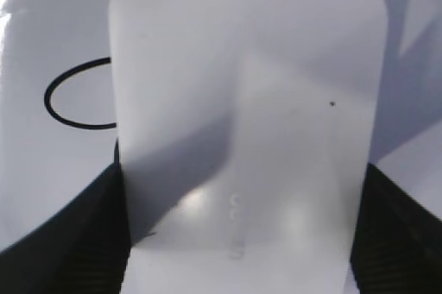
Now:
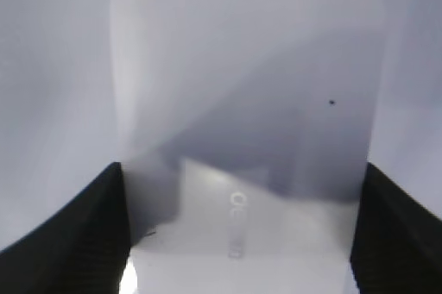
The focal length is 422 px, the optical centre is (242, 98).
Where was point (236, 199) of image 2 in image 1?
moved
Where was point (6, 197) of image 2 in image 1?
[60, 140]
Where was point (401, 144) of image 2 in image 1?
out of view
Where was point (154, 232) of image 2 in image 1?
moved
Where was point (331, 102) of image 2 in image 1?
moved
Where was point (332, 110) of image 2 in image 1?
moved
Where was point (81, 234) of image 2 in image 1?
on the gripper
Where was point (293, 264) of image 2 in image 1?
out of view
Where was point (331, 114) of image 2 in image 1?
moved
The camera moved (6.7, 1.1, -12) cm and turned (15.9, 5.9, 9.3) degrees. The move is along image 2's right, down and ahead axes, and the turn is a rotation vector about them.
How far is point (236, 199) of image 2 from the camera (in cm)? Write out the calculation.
Match in image 1: it moved, so can't triangulate
Depth ≈ 11.3 cm
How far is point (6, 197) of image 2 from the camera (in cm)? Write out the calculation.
Match in image 1: (60, 140)
Lens distortion: small
Without the rotation = (60, 140) rotated by (-15.9, -5.9, -9.3) degrees = (9, 309)
Shift in y = 309 - 197 = 112 px
Pixels from centre = 309 - 98 = 211 px
Depth = (focal length × move down - pixels from centre × move ahead) / shift = (422 × 1.1 - 211 × (-12)) / 112 = (464.2 - (-2532)) / 112 = 2996.2 / 112 = 26.8 cm
